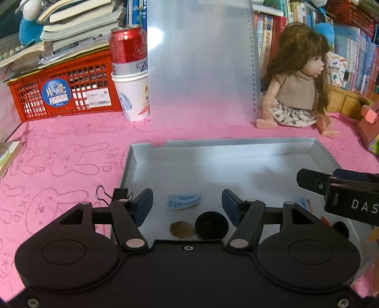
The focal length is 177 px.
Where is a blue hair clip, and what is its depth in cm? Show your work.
Pixel: (184, 201)
Endpoints: (167, 202), (199, 200)
Span in the image = sqrt((199 - 167)^2 + (202 - 200)^2) = 32 px
Physical span: about 3.6 cm
Distance = focal length * physical span / span in the image = 177 * 3.6 / 32 = 19.9 cm
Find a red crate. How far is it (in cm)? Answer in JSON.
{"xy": [62, 92], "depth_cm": 33.7}
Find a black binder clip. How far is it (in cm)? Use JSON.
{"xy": [104, 196], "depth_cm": 19.9}
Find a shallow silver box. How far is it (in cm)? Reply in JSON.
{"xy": [237, 144], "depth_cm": 24.1}
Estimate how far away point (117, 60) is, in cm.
25.3
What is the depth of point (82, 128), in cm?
31.8
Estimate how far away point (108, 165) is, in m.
0.242
